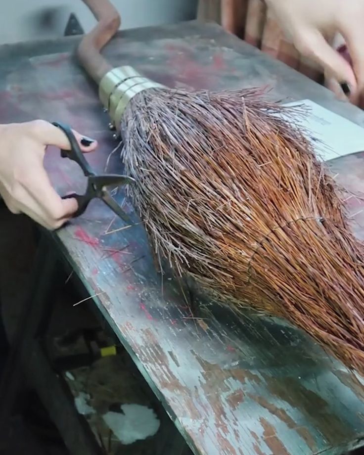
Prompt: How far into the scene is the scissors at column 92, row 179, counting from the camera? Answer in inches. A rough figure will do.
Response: around 42 in

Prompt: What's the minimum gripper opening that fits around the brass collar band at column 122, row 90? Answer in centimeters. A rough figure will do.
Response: around 7 cm

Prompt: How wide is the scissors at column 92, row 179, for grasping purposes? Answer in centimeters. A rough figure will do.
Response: around 7 cm

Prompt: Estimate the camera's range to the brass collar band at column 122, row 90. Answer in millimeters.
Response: around 1228 mm

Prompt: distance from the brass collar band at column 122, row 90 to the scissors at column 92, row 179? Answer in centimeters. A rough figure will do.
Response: around 20 cm

